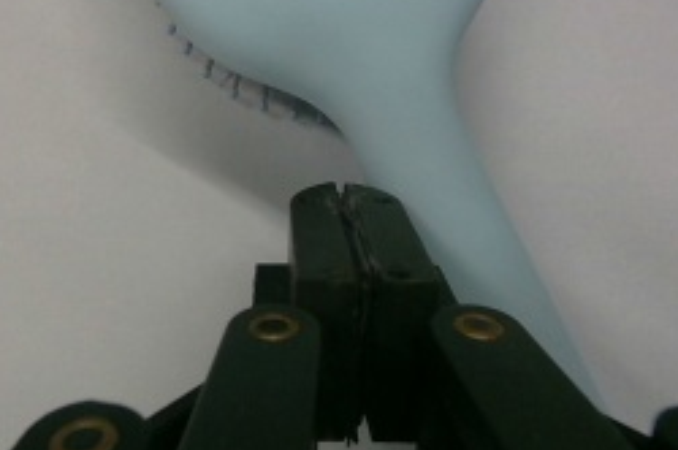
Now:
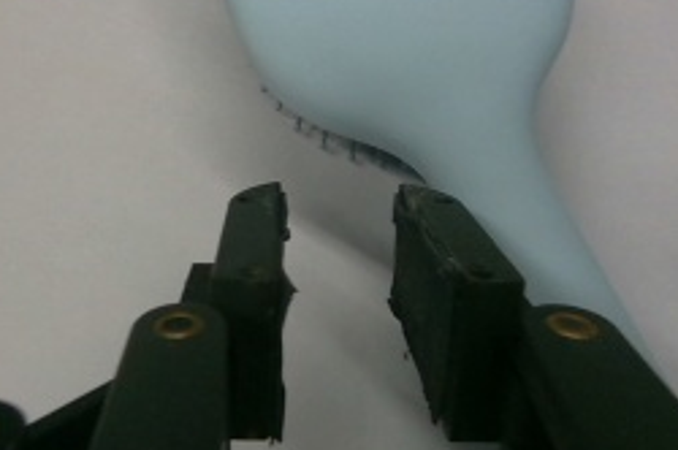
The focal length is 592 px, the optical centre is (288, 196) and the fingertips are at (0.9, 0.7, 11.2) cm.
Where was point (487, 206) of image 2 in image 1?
[405, 162]
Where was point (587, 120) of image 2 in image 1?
[505, 77]
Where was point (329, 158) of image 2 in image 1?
[243, 109]
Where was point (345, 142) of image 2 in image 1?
[259, 89]
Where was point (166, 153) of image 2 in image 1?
[67, 102]
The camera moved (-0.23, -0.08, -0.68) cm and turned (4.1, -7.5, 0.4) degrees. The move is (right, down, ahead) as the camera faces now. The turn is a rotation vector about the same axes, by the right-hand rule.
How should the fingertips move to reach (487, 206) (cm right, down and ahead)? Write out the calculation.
In image 1: (405, 162)
Lens distortion: small
With the camera's turn undone = (405, 162) rotated by (-4.1, 7.5, -0.4) degrees = (488, 203)
Parallax in y = 203 - 206 = -3 px, too small to triangulate
Depth ≈ 10.5 cm
Right of the camera = (x - centre x) · depth / focal length = (487 - 288) · 10.5 / 592 = 3.5 cm
Down from the camera = (y - centre y) · depth / focal length = (206 - 196) · 10.5 / 592 = 0.2 cm
Offset = (right, down, depth) - fingertips = (3.5, 0.2, 10.5) - (0.9, 0.7, 11.2) = (2.6, -0.5, -0.7) cm
Is that point where the fingertips would close? maybe
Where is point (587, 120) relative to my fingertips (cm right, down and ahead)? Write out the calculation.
In image 1: (505, 77)
Lens distortion: small
With the camera's turn undone = (505, 77) rotated by (-4.1, 7.5, -0.4) degrees = (594, 113)
Parallax in x = 594 - 587 = 7 px, too small to triangulate
Depth ≈ 14.0 cm
Right of the camera = (x - centre x) · depth / focal length = (587 - 288) · 14.0 / 592 = 7.1 cm
Down from the camera = (y - centre y) · depth / focal length = (120 - 196) · 14.0 / 592 = -1.8 cm
Offset = (right, down, depth) - fingertips = (7.1, -1.8, 14.0) - (0.9, 0.7, 11.2) = (6.2, -2.5, 2.8) cm
Is that point where the fingertips would close? no
